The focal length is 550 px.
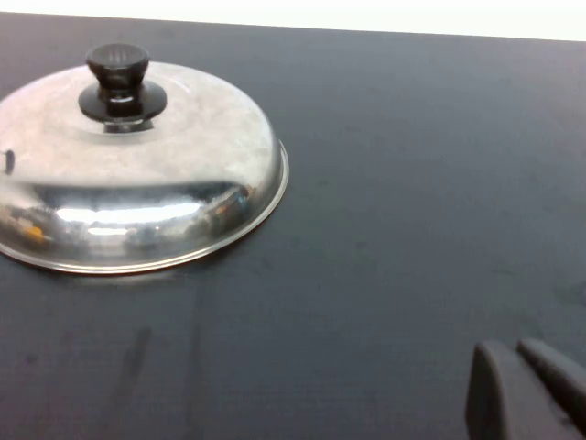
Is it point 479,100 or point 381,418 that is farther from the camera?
point 479,100

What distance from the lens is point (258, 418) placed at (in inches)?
8.85

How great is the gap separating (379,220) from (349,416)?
0.129 meters

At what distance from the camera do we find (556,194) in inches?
14.03

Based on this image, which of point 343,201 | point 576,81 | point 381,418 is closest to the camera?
point 381,418

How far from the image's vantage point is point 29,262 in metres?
0.275

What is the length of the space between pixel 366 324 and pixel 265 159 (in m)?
0.115

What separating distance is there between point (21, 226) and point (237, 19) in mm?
344

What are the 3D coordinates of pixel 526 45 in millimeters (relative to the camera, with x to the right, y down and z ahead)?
(234, -175, 537)

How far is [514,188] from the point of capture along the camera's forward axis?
0.358 meters

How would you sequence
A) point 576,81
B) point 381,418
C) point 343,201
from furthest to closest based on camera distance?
1. point 576,81
2. point 343,201
3. point 381,418

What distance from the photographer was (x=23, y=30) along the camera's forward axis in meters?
0.471

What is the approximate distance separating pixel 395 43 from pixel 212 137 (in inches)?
10.74

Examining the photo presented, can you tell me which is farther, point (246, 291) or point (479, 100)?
point (479, 100)

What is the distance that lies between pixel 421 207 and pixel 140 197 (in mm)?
167

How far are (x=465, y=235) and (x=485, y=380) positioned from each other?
22.7 centimetres

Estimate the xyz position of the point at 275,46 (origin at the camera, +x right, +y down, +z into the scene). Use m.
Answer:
(-0.009, -0.160, 0.492)

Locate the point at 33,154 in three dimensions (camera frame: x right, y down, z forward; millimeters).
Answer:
(-130, -37, 286)

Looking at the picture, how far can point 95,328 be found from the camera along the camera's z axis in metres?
0.255

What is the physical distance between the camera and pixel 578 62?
51.8 cm

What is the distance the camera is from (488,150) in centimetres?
38.9

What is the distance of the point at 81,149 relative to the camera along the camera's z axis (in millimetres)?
290

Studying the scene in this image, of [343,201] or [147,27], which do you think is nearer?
[343,201]
